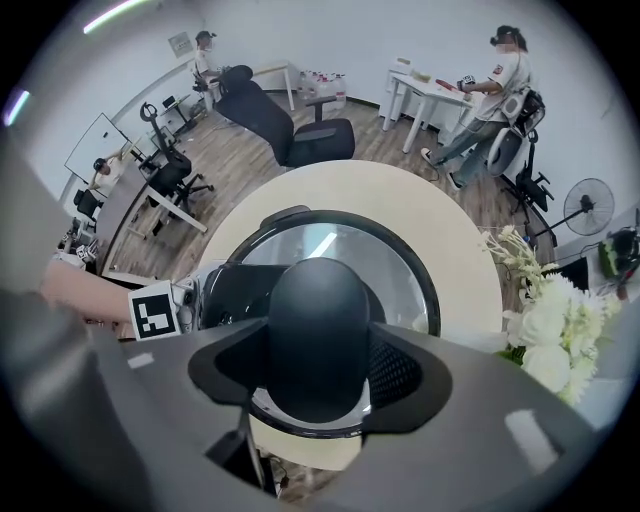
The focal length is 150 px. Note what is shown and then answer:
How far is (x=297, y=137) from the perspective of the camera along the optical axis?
74.3cm

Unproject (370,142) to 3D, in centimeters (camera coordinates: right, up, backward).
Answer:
(64.2, 133.7, -158.3)

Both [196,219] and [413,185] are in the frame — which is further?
[196,219]

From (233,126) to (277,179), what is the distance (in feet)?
9.27

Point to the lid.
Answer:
(334, 239)

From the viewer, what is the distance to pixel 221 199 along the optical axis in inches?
58.03

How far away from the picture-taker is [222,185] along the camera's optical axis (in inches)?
60.70

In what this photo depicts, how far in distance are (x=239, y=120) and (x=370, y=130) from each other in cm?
176.0

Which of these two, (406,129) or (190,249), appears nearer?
(190,249)

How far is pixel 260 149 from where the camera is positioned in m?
1.70

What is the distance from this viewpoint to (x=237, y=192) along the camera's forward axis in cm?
148.4

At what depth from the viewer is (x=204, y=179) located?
1616 millimetres

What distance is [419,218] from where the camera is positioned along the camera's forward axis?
0.42m

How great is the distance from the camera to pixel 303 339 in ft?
0.28

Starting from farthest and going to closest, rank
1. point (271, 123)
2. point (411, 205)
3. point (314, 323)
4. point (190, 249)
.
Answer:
point (190, 249) → point (271, 123) → point (411, 205) → point (314, 323)

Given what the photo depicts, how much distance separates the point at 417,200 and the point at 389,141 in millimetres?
1774

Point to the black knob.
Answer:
(317, 299)

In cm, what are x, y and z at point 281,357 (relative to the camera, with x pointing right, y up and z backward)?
(-2.4, -6.9, -8.3)

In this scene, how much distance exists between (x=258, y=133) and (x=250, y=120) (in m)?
0.10
